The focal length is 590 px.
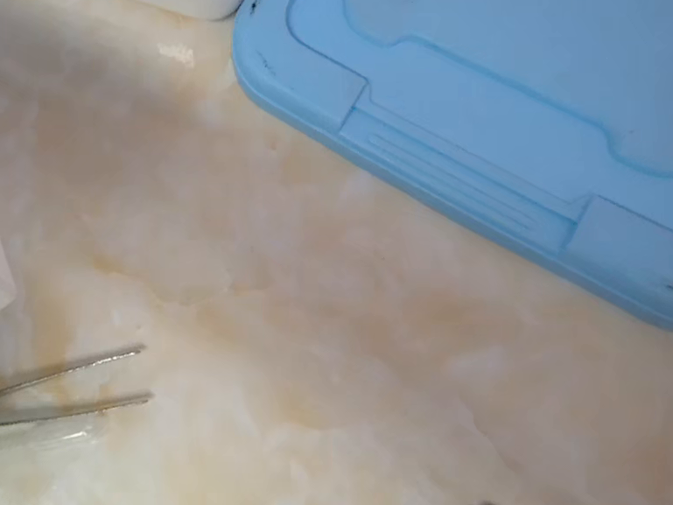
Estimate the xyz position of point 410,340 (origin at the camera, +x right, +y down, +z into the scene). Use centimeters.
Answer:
(2.6, 3.3, 26.4)

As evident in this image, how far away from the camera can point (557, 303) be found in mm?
273

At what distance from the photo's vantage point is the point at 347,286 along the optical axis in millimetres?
267

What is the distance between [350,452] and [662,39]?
206 mm

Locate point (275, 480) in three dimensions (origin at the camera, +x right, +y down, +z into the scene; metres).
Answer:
(-0.027, 0.086, 0.248)

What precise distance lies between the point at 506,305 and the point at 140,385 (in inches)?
6.14

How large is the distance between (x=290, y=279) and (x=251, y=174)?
0.05 m

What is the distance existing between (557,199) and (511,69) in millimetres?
56

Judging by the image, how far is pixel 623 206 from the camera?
0.27 meters

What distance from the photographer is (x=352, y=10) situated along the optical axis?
0.28 metres

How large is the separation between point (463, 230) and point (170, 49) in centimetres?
16.0

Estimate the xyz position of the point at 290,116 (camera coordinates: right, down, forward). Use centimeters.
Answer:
(-2.3, -5.9, 27.3)

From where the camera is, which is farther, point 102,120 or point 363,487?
point 102,120

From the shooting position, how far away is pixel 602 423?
0.26 metres

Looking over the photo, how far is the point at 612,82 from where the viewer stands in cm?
28.0

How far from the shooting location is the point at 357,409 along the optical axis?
0.26m

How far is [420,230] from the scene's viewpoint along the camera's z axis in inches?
10.80

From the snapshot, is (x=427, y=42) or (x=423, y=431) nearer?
(x=423, y=431)

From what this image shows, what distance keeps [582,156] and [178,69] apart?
18.0cm

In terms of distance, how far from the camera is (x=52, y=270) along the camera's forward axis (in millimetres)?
256

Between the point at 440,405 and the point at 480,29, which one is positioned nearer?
the point at 440,405
